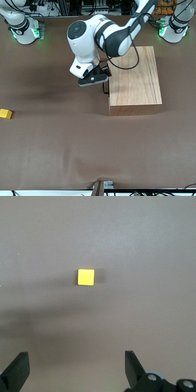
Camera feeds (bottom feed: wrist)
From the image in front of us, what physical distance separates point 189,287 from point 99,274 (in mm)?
312

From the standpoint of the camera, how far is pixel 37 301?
57.6 centimetres

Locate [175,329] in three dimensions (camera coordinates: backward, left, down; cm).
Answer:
(-61.2, -28.2, 12.8)

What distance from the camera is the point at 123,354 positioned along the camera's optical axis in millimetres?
633

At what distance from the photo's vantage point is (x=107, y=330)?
0.61m

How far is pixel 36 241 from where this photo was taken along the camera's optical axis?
1.735 feet

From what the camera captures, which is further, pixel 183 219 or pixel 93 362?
pixel 93 362

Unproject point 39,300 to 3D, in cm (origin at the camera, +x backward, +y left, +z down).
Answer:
(-57.6, 21.2, 2.4)

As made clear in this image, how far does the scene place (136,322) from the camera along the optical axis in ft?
1.98

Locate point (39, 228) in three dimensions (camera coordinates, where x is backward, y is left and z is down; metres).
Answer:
(-0.519, 0.193, -0.213)

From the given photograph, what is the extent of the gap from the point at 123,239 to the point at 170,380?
579mm

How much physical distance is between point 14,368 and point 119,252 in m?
0.49

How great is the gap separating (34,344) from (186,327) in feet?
1.88

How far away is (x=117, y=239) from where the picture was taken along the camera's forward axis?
0.53 m

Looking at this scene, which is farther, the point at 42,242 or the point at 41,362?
the point at 41,362

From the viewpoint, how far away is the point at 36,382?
2.151 ft

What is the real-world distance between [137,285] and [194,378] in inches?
17.68

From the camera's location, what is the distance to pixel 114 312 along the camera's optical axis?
0.59m

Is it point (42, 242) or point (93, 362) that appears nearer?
point (42, 242)

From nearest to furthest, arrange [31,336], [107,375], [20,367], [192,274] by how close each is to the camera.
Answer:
[20,367]
[192,274]
[31,336]
[107,375]

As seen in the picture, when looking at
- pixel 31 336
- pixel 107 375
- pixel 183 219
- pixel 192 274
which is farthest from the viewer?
pixel 107 375

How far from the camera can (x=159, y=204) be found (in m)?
0.51

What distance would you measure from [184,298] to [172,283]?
0.238ft
